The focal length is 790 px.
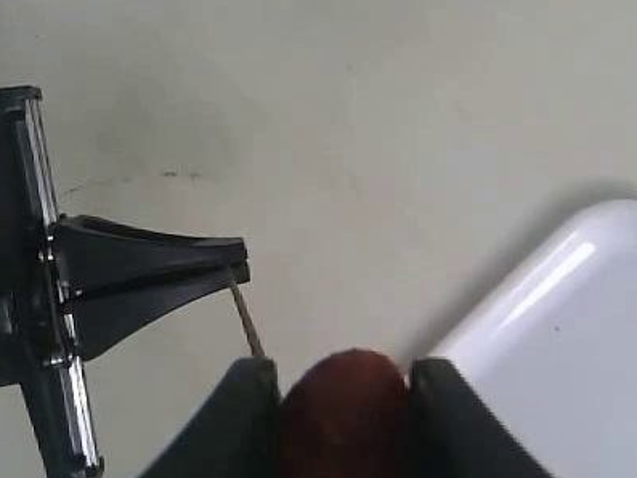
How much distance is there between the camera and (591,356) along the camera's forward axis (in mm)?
304

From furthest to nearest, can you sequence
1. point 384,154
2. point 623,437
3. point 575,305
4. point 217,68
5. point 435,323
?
point 217,68
point 384,154
point 435,323
point 575,305
point 623,437

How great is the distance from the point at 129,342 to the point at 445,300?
8.97 inches

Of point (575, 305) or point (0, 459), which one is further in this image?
point (0, 459)

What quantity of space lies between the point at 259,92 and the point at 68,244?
21.6 cm

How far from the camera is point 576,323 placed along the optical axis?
1.023 ft

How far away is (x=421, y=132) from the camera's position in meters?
0.392

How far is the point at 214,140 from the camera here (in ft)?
1.651

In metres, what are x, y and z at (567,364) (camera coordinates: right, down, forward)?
(0.097, 0.049, 0.309)

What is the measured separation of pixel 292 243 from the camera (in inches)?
16.91

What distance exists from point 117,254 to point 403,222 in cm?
14.4

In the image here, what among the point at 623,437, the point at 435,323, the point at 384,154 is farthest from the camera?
the point at 384,154

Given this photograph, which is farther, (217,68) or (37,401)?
(217,68)

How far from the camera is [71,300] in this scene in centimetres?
30.3

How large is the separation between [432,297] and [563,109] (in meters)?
0.102

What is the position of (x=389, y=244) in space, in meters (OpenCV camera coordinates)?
(0.035, 0.003, 0.385)

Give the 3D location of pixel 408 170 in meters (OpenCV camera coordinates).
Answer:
(0.045, -0.034, 0.391)

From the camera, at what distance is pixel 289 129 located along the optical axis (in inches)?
18.05

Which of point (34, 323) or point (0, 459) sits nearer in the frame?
point (34, 323)

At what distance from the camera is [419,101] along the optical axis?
1.309 ft

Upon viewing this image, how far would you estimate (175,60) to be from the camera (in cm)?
56.2

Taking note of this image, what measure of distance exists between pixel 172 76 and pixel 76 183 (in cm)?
11.5

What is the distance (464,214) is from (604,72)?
8.6 cm
